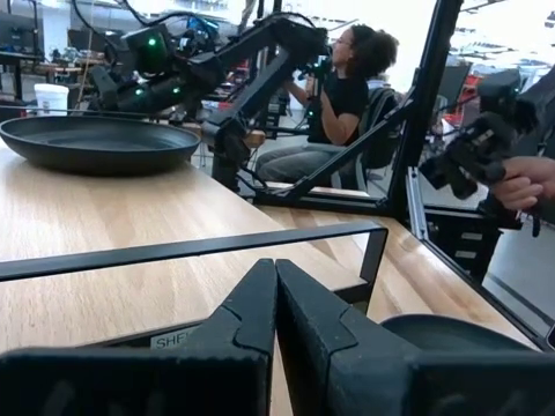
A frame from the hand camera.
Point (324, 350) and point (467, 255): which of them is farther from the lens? point (467, 255)
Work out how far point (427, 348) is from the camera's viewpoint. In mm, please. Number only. 396
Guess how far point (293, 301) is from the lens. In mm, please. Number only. 80
